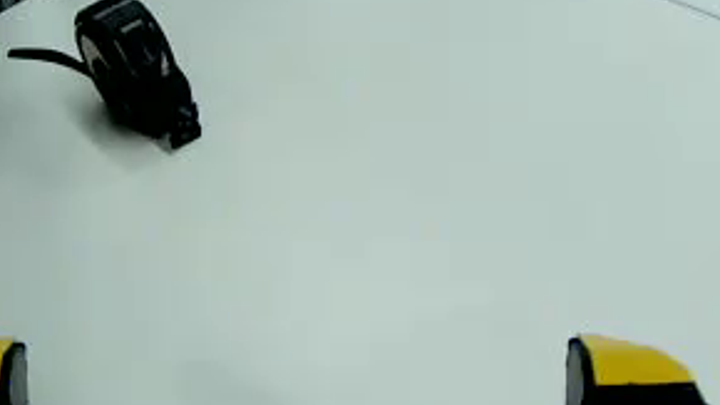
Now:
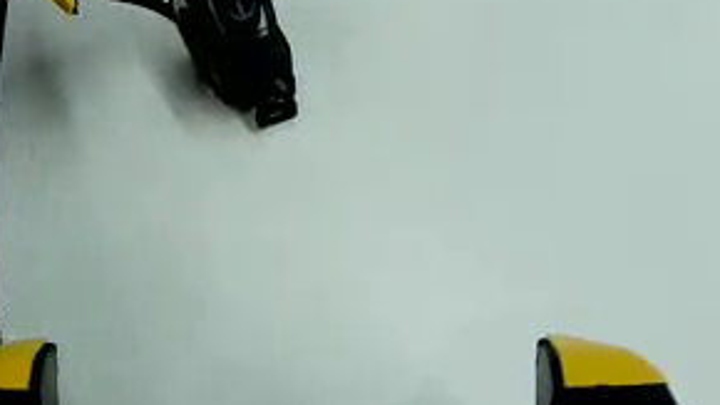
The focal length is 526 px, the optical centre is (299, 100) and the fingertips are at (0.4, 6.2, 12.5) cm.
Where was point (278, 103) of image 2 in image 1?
[185, 126]
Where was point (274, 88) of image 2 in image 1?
[180, 114]
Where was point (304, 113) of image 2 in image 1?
[207, 133]
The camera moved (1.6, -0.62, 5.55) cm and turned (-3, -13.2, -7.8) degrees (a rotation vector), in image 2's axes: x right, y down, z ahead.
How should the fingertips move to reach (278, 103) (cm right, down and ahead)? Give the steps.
In image 1: (185, 126)
Lens distortion: small
Without the rotation = (185, 126) rotated by (3, 13.2, 7.8) degrees = (307, 91)
Shift in x = 307 − 278 = 29 px
Pixels from centre = 307 − 299 = 8 px
Depth = (focal length × move right − pixels from centre × move ahead) ÷ shift = (526 × 1.6 − 8 × 5.55) ÷ 29 = (841.6 − 44.4) ÷ 29 = 797.2 ÷ 29 = 27.5 cm
Right of the camera = (x − centre x) × depth ÷ focal length = (278 − 299) × 27.5 ÷ 526 = -1.1 cm
Down from the camera = (y − centre y) × depth ÷ focal length = (103 − 100) × 27.5 ÷ 526 = 0.2 cm
From the fingertips = (right, down, depth) − fingertips = (-1.1, 0.2, 27.5) − (0.4, 6.2, 12.5) = (-1.5, -6.0, 15.0) cm
If I closed now, would that point be between the fingertips? no
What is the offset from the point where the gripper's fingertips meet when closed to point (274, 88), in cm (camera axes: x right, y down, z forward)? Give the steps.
In image 1: (180, 114)
Lens distortion: small
Without the rotation = (180, 114) rotated by (3, 13.2, 7.8) degrees = (304, 79)
Shift in x = 304 − 274 = 30 px
Pixels from centre = 304 − 299 = 5 px
Depth = (focal length × move right − pixels from centre × move ahead) ÷ shift = (526 × 1.6 − 5 × 5.55) ÷ 30 = (841.6 − 27.75) ÷ 30 = 813.85 ÷ 30 = 27.1 cm
Right of the camera = (x − centre x) × depth ÷ focal length = (274 − 299) × 27.1 ÷ 526 = -1.3 cm
Down from the camera = (y − centre y) × depth ÷ focal length = (88 − 100) × 27.1 ÷ 526 = -0.6 cm
From the fingertips = (right, down, depth) − fingertips = (-1.3, -0.6, 27.1) − (0.4, 6.2, 12.5) = (-1.7, -6.8, 14.6) cm
If I closed now, would that point be between the fingertips? no
